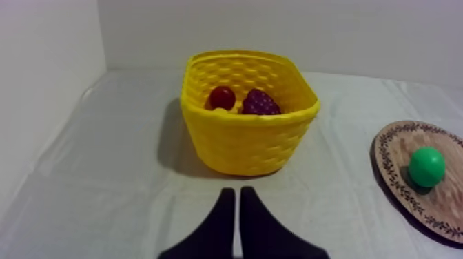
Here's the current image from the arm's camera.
- Would the small red fruit @ (222, 97) take up less room on the table than the yellow basket @ (248, 140)?
- Yes.
- Which way should a wrist camera swing, left or right, to re-center its view from the small red fruit @ (222, 97) to the green pear?
- Right.
- If a lidar swept both from the same distance, which of the yellow basket @ (248, 140) or the small red fruit @ (222, 97) would it hit with more beams?
- The yellow basket.
- Approaching the green pear to sweep it apart from the small red fruit @ (222, 97): come at it from the left or right, in camera terms?
- Left.
